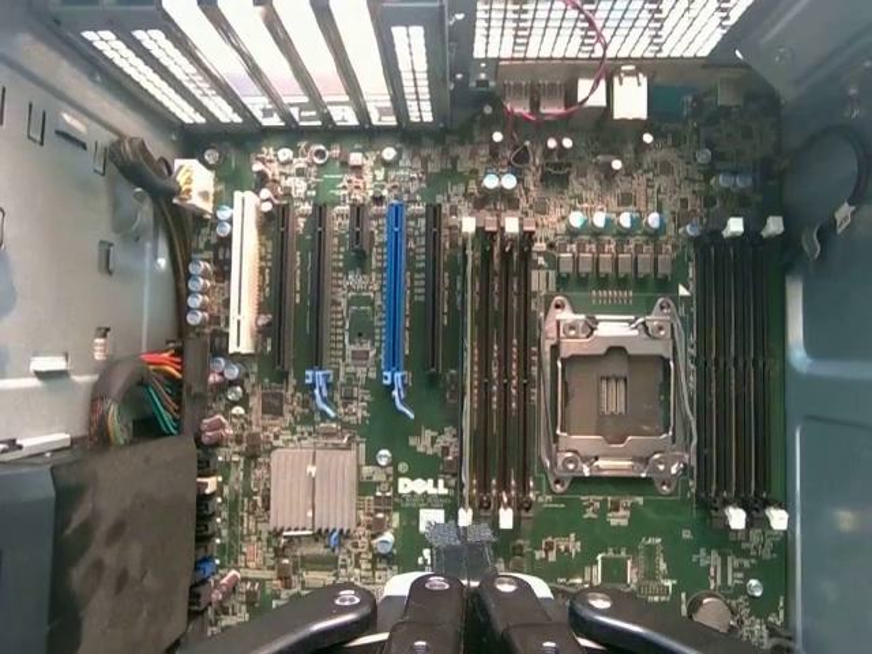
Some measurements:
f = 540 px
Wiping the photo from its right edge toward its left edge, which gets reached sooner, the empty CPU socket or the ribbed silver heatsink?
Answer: The empty CPU socket.
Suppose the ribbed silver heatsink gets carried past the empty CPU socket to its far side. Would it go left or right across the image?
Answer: Right.
